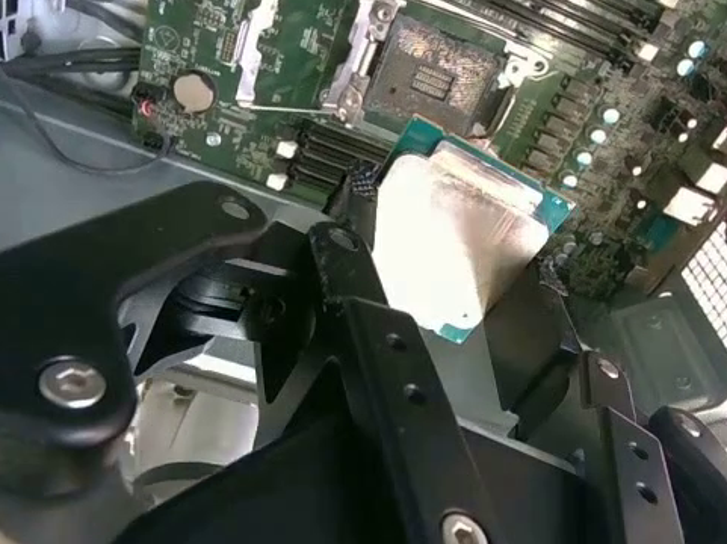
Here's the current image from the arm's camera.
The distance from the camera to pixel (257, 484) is 7 centimetres.
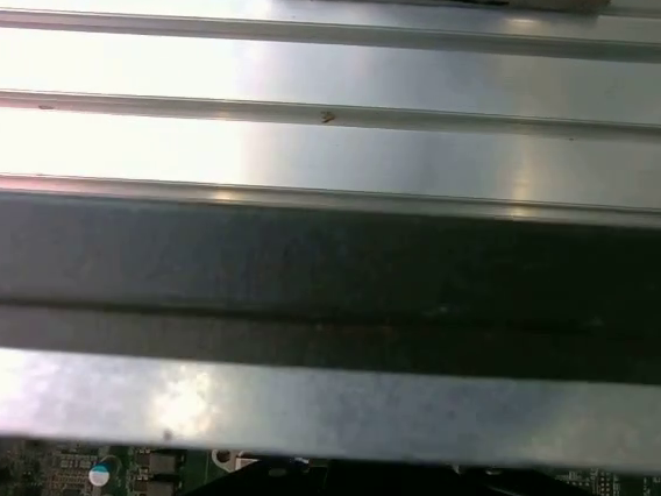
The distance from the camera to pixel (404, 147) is 21 centimetres.
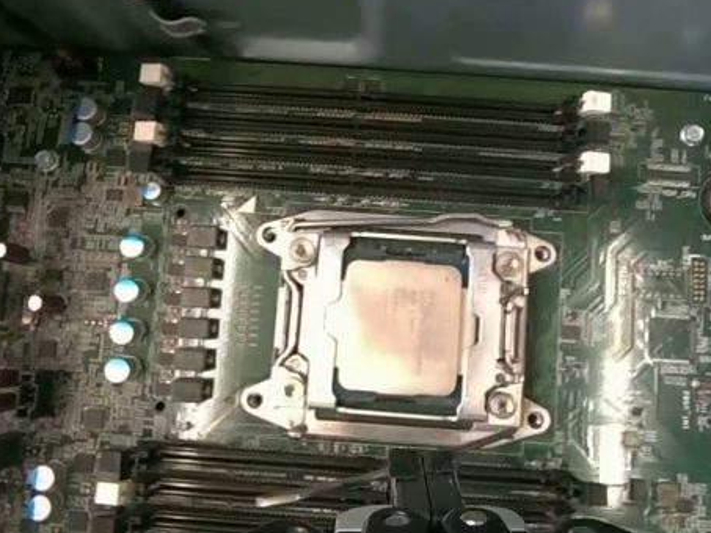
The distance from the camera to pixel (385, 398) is 21 centimetres.
